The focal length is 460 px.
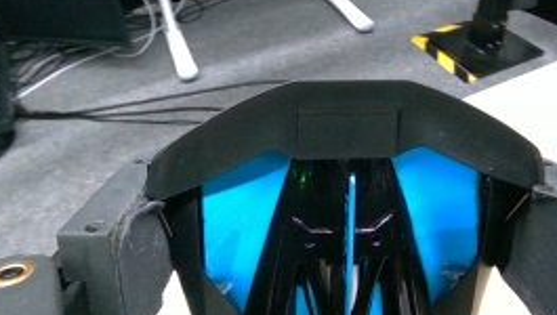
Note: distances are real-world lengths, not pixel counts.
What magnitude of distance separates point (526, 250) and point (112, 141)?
5.162 ft

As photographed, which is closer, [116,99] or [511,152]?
[511,152]

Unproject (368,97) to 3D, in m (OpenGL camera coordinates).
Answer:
(0.015, 0.010, -0.073)

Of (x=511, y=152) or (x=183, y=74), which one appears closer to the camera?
(x=511, y=152)

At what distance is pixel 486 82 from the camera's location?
1.461 metres

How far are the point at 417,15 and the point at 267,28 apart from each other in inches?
24.77

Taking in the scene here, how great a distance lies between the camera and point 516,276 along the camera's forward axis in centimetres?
8.7

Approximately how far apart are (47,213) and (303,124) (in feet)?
4.707

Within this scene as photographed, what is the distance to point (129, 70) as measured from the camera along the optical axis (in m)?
1.848

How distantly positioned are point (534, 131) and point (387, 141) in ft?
1.640

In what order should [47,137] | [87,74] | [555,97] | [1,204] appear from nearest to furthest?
[555,97] < [1,204] < [47,137] < [87,74]

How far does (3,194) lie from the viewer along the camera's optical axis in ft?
4.627

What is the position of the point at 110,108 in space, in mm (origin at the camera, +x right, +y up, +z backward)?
(-607, 179, -1676)

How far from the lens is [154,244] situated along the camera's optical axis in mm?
83

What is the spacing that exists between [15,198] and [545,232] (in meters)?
1.562

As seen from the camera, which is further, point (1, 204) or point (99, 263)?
point (1, 204)

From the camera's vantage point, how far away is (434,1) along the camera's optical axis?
1.955 metres

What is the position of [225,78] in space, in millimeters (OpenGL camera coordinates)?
(-196, 297, -1731)

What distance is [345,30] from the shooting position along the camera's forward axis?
6.128 feet

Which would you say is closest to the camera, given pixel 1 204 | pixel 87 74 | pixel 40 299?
pixel 40 299

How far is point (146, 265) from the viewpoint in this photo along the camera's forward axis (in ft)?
0.261

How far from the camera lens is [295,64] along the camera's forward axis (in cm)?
174.1

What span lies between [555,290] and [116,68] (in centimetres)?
197.0
